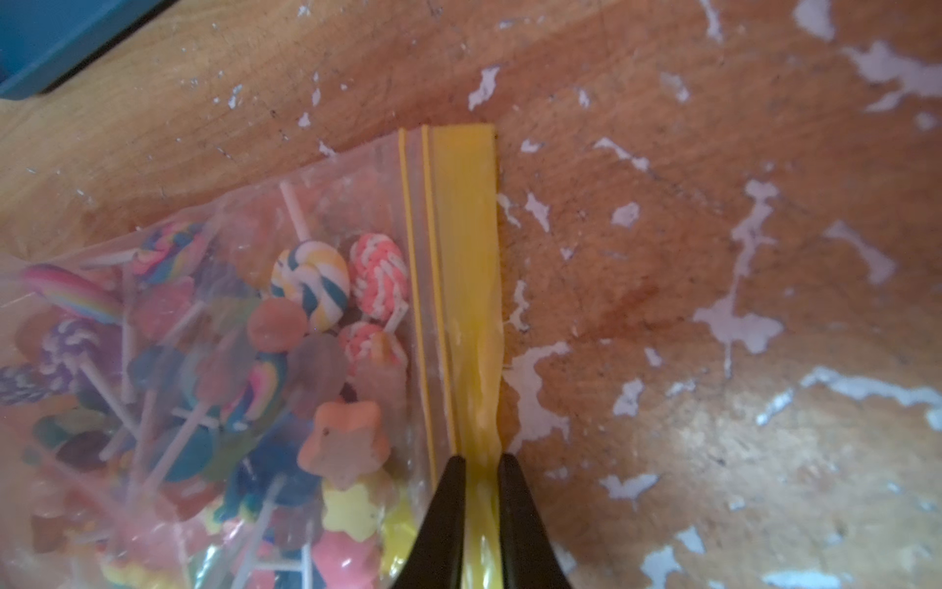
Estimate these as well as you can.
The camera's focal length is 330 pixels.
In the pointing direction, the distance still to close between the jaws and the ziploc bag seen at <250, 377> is 1.3 centimeters.
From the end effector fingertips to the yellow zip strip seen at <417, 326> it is 4.3 centimeters.
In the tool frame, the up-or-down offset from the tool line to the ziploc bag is 2.1 centimeters up.
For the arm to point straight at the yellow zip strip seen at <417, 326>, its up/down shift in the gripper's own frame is 3.3 centimeters up.
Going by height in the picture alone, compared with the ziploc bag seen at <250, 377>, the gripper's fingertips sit lower.
